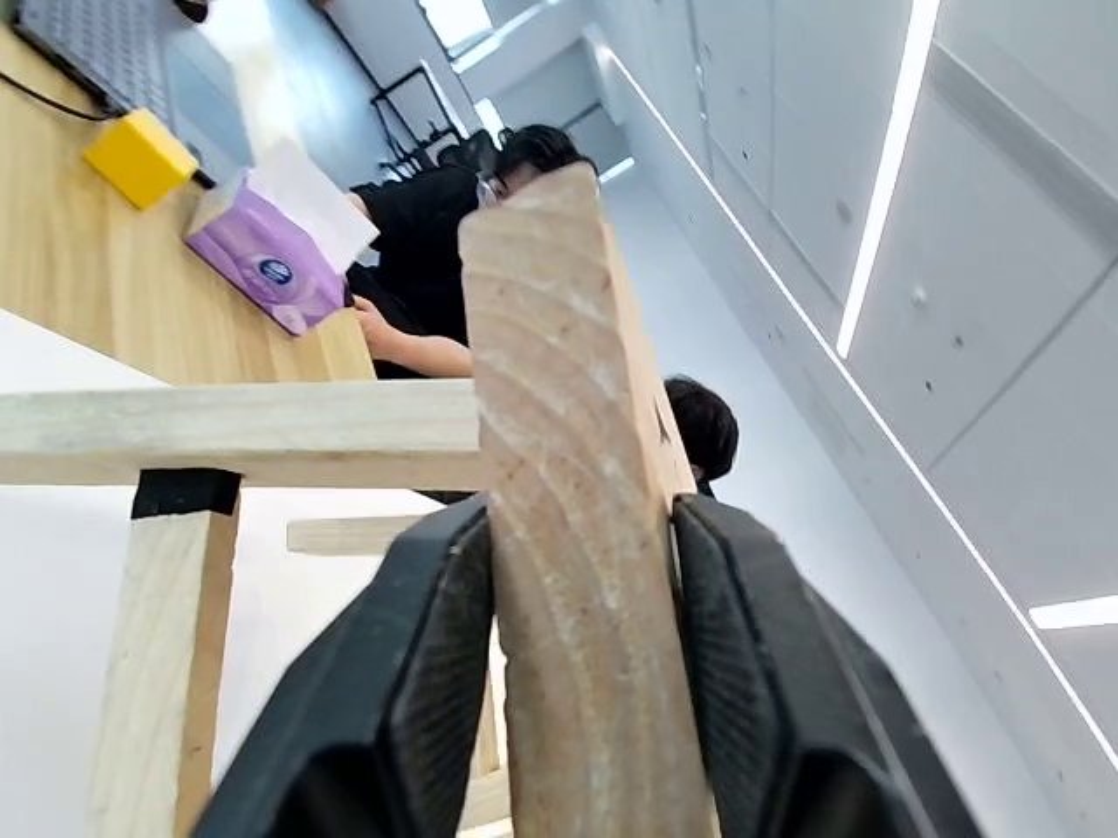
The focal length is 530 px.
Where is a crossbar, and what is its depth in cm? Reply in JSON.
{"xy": [226, 433], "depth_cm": 13.4}
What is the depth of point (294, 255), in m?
0.538
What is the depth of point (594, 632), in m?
0.082
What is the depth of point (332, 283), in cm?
57.3
